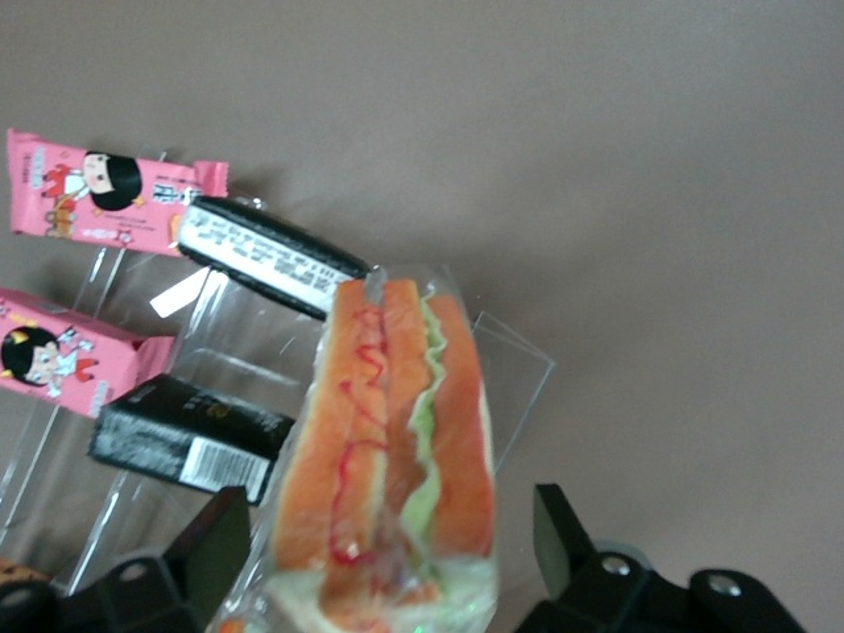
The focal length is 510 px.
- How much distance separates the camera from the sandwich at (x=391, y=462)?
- approximately 12.0cm
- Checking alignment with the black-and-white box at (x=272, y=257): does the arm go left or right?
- left
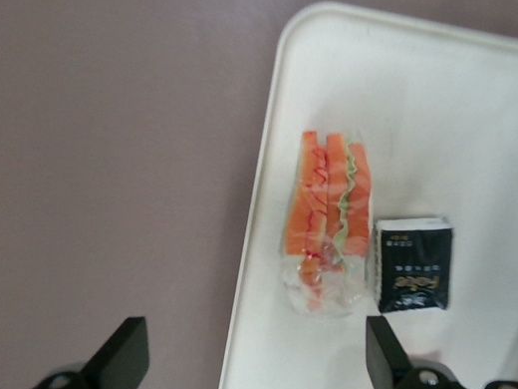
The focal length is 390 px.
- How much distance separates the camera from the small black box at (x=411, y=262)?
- approximately 27.8cm
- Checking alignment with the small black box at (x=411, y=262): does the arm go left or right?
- right
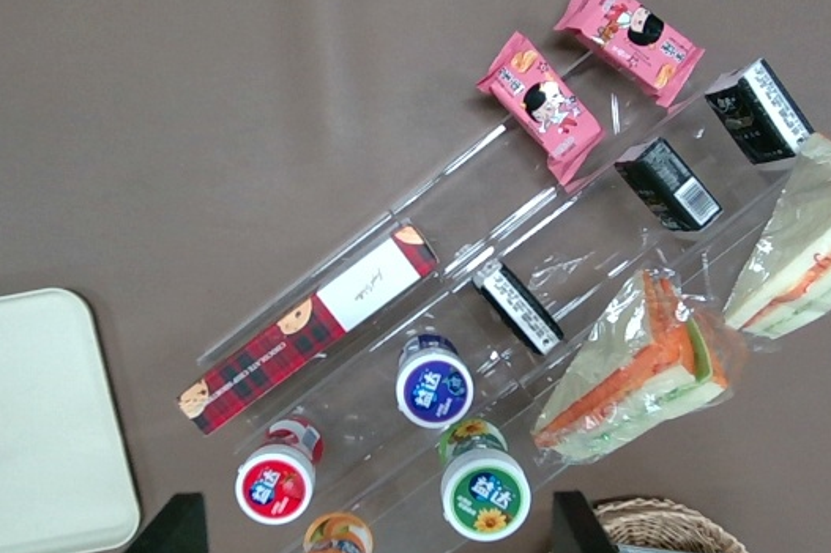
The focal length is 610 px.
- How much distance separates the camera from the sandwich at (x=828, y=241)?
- approximately 37.1cm
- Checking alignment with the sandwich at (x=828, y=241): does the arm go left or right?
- right
